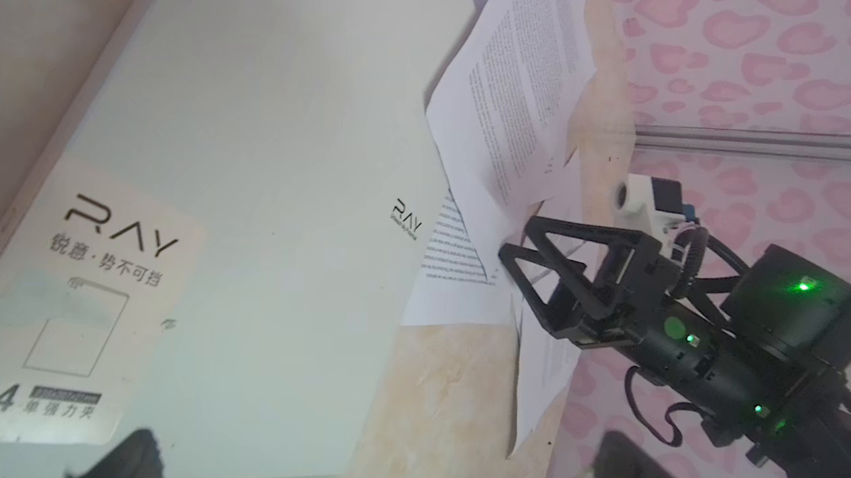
1. Which way, left or right in the camera view, would the folder need to slide to close the horizontal gap with the sheets?
Right.
2. Cropping steadily from the right border, which object starts losing pixels first: the sheets or the folder?
The sheets.
3. For an observer way out past the sheets and the folder, facing the camera, which would be the foreground object, the folder or the sheets?
The sheets.
